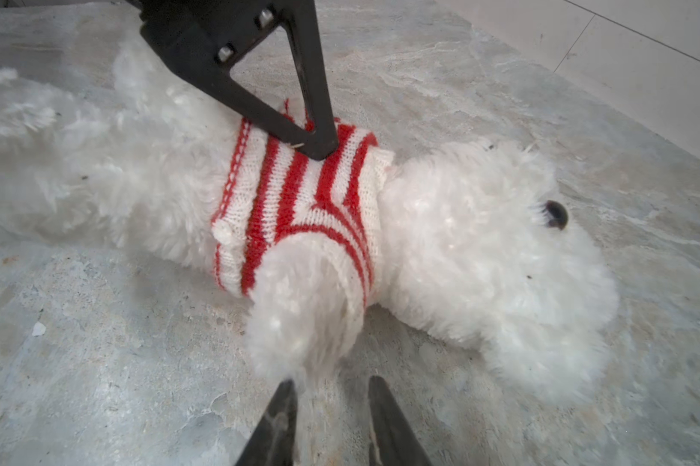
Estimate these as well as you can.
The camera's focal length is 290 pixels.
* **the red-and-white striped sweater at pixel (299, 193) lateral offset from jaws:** Left: 1.1 cm
